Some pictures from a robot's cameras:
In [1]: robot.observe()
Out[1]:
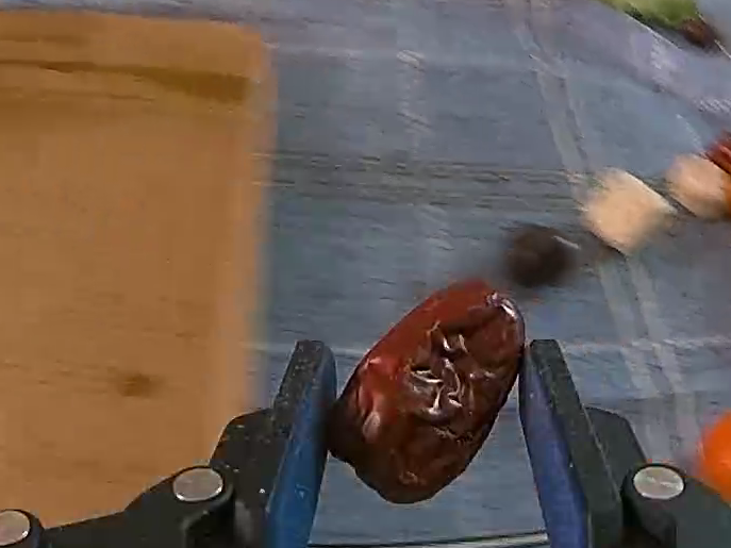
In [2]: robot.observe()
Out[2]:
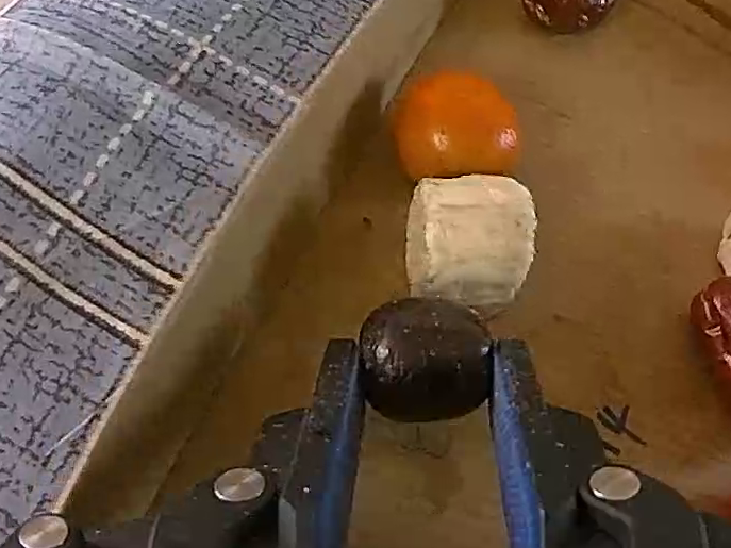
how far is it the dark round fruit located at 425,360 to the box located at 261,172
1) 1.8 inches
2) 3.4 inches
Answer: 1
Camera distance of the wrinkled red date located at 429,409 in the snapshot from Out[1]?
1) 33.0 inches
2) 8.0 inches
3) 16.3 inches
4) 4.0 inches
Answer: 4
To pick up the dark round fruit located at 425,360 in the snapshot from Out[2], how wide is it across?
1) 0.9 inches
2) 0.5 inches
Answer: 1
